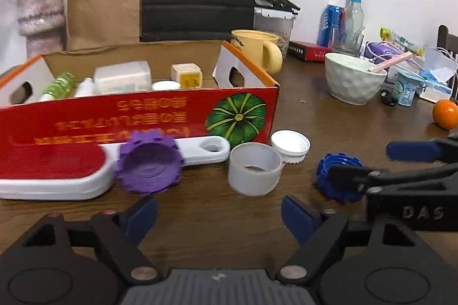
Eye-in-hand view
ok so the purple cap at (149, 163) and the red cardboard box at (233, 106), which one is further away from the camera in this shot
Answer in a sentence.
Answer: Comparing how far the purple cap at (149, 163) and the red cardboard box at (233, 106) are from the camera, the farther is the red cardboard box.
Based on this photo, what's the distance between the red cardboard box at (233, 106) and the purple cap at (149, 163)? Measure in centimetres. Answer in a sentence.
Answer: The estimated distance from the purple cap at (149, 163) to the red cardboard box at (233, 106) is 9.2 centimetres.
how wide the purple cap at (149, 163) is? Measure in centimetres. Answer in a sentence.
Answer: From the image, the width of the purple cap at (149, 163) is estimated at 5.1 centimetres.
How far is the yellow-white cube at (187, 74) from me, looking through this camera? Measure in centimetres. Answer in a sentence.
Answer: The estimated depth of the yellow-white cube at (187, 74) from the camera is 38.1 centimetres.
